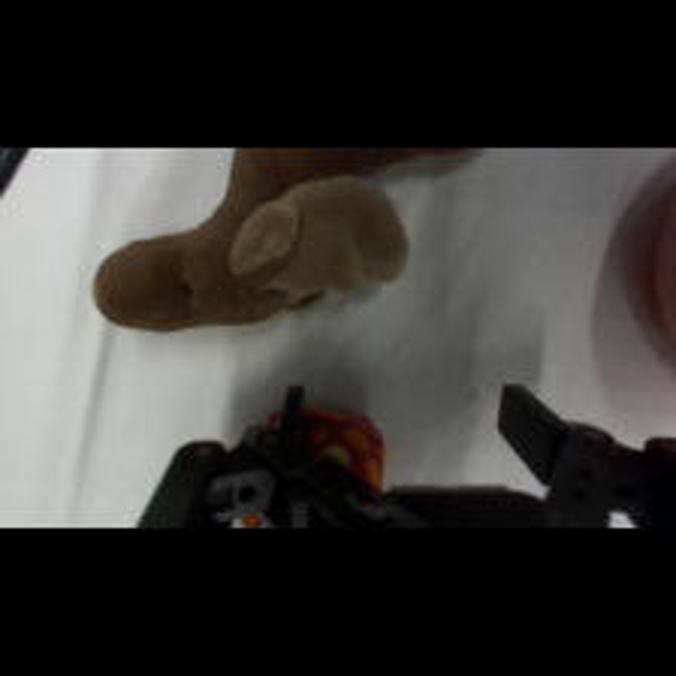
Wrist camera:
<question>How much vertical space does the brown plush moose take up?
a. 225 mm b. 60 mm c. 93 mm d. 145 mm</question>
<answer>b</answer>
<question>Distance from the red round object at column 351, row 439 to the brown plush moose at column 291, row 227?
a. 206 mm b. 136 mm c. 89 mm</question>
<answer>c</answer>
